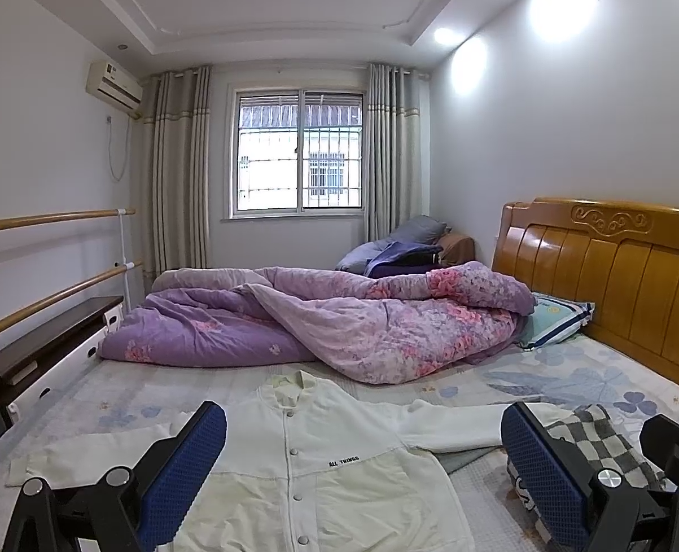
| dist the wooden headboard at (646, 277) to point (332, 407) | 121 centimetres |
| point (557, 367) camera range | 100 centimetres |
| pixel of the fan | no fan in view |
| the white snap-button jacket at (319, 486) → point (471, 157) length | 273 centimetres |
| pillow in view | yes |
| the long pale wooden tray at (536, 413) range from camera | no long pale wooden tray in this image |
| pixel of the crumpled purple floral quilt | (330, 328) |
